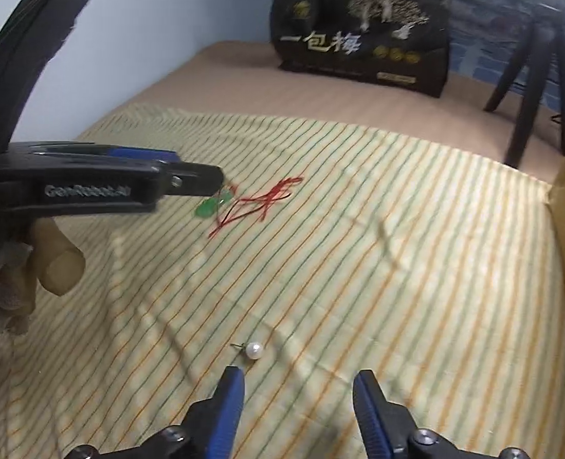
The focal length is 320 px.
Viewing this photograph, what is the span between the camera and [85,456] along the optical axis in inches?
2.13

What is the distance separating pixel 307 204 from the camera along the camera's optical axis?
21.5cm

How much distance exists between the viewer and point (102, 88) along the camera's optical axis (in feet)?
1.394

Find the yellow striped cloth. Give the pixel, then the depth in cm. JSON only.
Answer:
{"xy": [394, 294], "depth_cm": 15.8}

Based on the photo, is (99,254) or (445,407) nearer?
(445,407)

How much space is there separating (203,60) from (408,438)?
0.624m

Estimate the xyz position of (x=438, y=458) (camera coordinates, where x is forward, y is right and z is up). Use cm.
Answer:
(5.4, 3.8, -5.3)

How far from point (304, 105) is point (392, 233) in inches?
8.14

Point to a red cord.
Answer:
[239, 205]

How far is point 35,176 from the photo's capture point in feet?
0.275

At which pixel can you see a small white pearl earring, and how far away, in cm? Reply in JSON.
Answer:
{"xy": [253, 350], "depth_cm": 14.4}

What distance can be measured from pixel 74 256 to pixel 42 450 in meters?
0.129

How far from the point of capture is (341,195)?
0.716 feet

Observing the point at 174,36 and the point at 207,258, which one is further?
the point at 174,36

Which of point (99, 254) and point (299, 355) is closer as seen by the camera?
point (299, 355)

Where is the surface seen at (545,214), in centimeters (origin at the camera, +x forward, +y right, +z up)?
(18.6, 20.5, 2.5)

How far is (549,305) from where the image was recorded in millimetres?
136

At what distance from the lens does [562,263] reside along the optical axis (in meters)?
0.153

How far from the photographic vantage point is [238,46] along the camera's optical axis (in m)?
0.547

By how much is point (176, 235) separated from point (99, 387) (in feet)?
0.375
